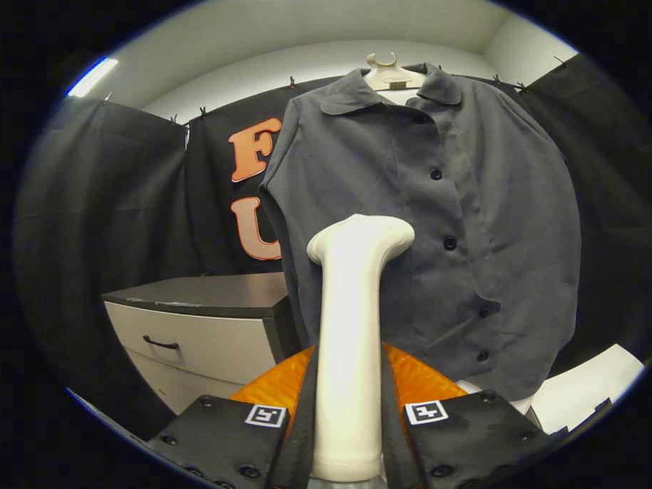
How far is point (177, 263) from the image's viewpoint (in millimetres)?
936

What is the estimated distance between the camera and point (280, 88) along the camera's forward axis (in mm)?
1011

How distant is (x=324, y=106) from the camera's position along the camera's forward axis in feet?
0.999

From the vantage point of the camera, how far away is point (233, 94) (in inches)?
46.53

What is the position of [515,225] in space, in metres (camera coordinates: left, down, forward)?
(-0.236, -0.031, 0.220)

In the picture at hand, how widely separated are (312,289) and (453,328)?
0.181m

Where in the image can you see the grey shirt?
(428, 221)

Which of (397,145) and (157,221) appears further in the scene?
(157,221)

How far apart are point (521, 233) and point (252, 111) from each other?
1306mm

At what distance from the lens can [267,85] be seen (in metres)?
1.098

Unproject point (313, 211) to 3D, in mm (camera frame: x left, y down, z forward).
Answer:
(16, -47, 291)

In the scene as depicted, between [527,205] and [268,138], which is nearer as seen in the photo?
[527,205]

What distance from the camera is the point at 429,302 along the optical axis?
246 mm

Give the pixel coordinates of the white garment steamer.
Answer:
[352,328]

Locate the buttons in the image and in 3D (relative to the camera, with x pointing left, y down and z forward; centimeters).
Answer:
(450, 243), at (-14.5, -0.2, 24.3)

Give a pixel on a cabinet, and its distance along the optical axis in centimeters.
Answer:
(200, 328), 31.0 centimeters

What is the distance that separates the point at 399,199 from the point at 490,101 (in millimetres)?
278

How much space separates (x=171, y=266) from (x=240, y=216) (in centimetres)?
42.7

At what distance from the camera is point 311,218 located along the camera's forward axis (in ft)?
0.947

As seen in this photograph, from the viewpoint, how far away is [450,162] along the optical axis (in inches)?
9.90

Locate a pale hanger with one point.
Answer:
(389,74)

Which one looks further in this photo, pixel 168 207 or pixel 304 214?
pixel 168 207
